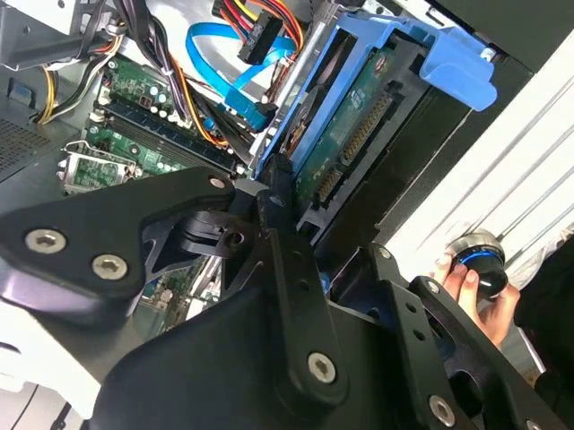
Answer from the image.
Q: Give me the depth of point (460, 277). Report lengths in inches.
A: 16.7in
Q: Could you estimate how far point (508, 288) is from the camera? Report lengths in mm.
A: 426mm
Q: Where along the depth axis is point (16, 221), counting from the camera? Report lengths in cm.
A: 6.4cm
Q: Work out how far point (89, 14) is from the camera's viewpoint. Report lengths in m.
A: 0.256m
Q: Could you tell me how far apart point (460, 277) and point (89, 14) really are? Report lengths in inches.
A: 17.7in
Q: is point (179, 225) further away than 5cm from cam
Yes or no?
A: yes
